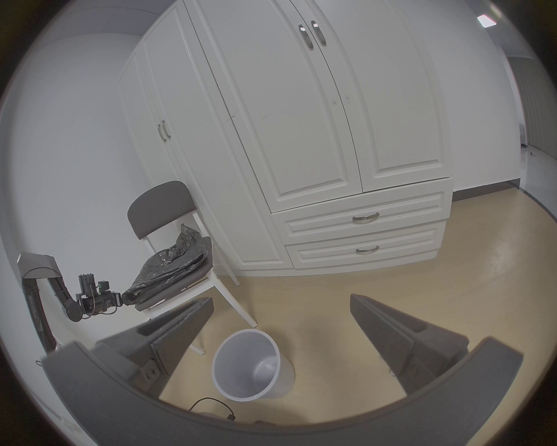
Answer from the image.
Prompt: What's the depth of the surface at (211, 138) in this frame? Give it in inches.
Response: 22.3 in

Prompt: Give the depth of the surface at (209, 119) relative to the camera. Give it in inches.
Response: 20.5 in

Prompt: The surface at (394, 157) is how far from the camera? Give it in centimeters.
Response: 42.1 cm

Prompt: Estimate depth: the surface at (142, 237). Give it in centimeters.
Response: 64.1 cm

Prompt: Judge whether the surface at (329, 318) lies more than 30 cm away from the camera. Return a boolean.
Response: true

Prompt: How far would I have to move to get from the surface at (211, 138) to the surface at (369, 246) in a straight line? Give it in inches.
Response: 33.9 in

